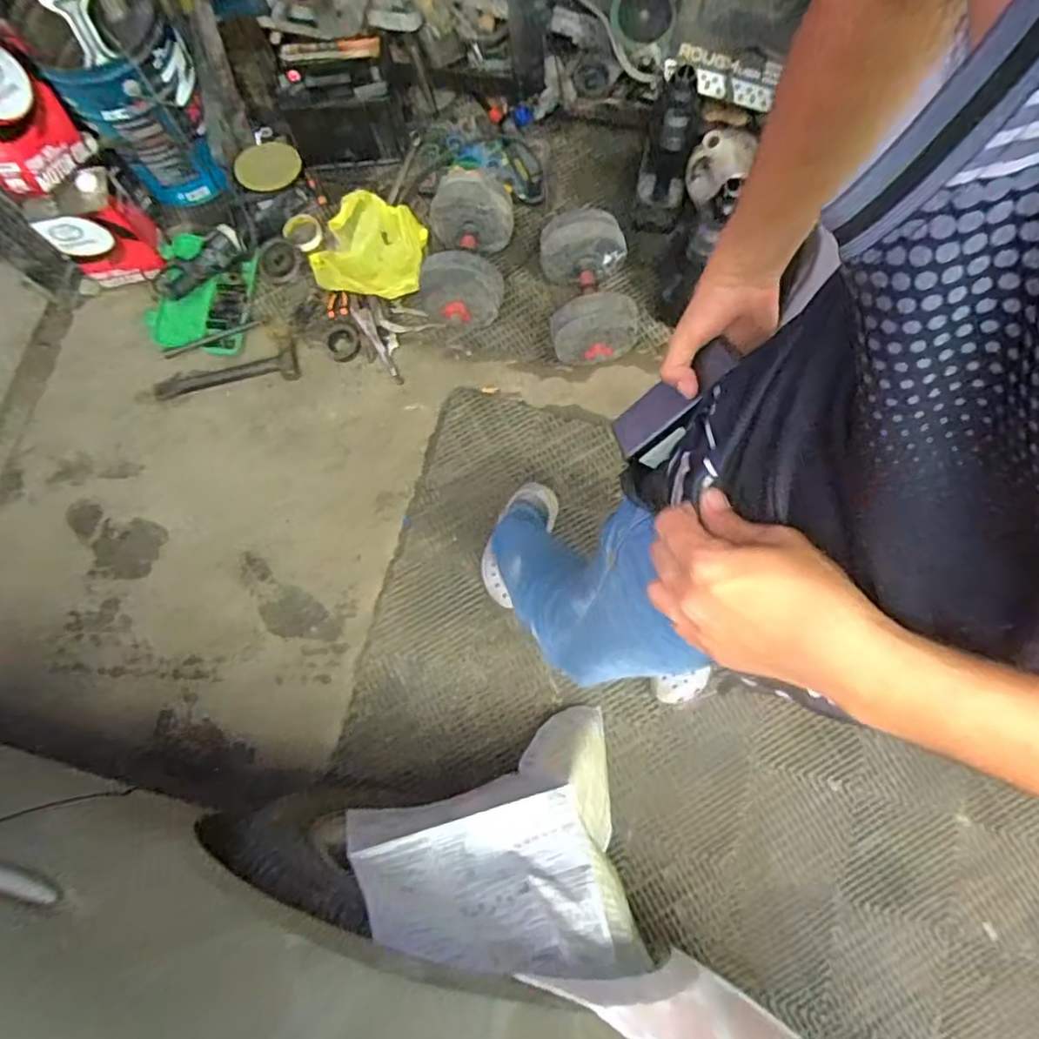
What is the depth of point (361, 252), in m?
1.386
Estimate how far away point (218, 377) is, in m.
1.435
